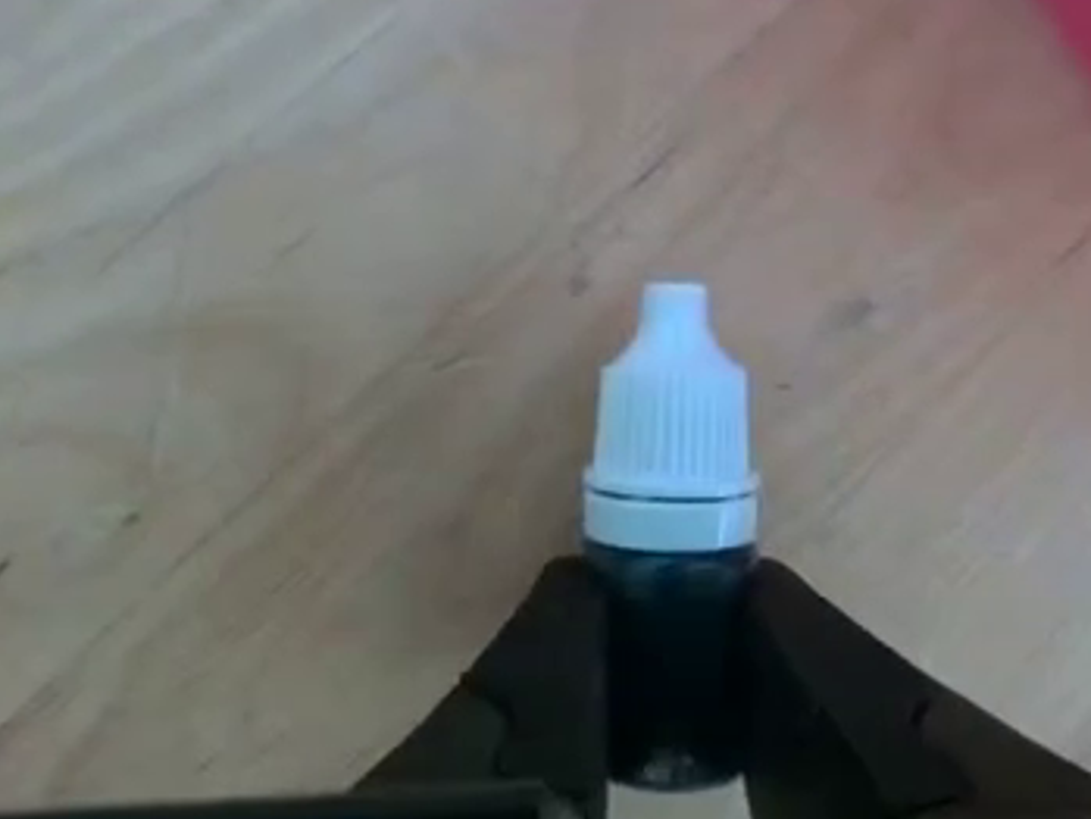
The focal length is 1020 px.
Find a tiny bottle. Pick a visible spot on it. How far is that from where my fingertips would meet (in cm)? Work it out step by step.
Where the fingertips would meet: at (671, 595), depth ≈ 11.0 cm
Tiny bottle: at (670, 482), depth ≈ 9.6 cm
Ahead = object depth - fingertip depth = 9.6 - 11.0 = -1.4 cm
Right of the fingertips ≈ -0.1 cm
Down from the fingertips ≈ -1.3 cm
Distance = sqrt(ahead^2 + right^2 + down^2) = sqrt((-1.4)^2 + (-0.1)^2 + (-1.3)^2) = 1.9 cm
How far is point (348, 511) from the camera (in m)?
0.104
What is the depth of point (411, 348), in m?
0.104
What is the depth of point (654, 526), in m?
0.096
